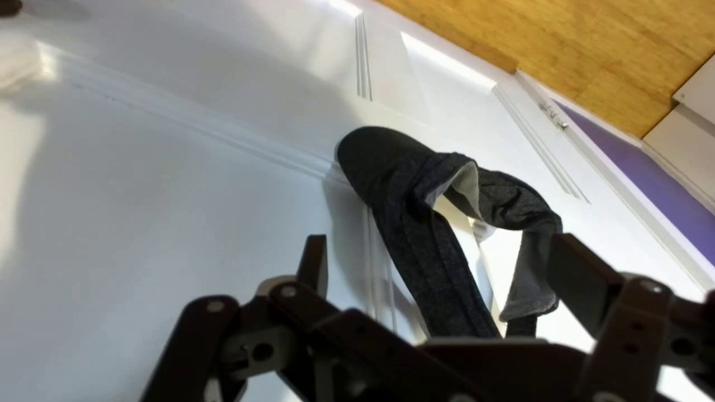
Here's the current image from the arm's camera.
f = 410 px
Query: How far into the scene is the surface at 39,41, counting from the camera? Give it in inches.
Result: Estimated at 12.7 in.
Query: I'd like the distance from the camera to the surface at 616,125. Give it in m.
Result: It's roughly 1.395 m from the lens.
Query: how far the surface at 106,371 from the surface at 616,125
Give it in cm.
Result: Roughly 159.8 cm.
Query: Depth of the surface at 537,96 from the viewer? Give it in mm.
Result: Somewhere near 1125 mm.
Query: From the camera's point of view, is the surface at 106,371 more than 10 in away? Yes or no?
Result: no
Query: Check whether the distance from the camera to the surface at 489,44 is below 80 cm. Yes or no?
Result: no
